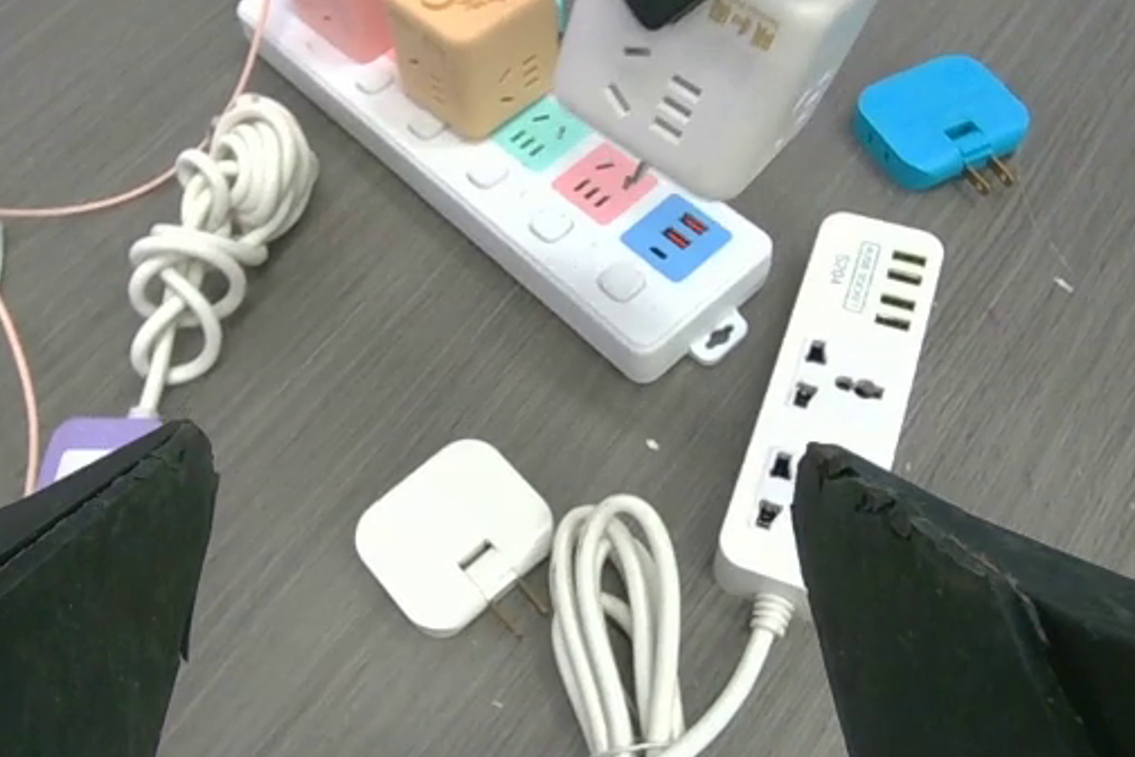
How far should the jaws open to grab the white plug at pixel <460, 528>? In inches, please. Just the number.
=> 2.5
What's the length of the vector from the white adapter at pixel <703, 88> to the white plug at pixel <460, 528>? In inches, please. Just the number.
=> 7.7
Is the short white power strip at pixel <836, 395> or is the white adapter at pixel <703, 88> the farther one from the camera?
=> short white power strip
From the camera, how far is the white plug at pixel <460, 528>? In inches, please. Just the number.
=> 14.1
